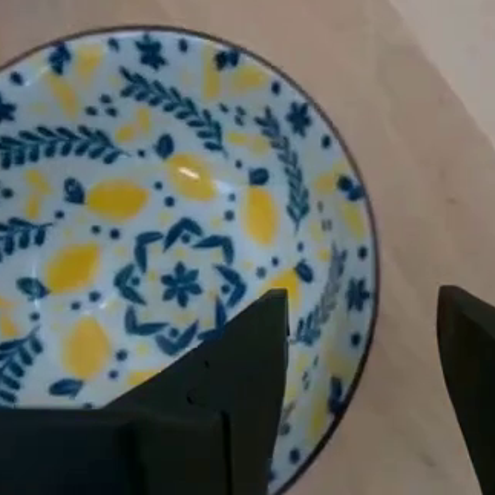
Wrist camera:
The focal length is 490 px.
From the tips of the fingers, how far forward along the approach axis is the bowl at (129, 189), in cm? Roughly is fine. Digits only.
5
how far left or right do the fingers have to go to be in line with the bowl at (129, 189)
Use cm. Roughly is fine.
left: 7
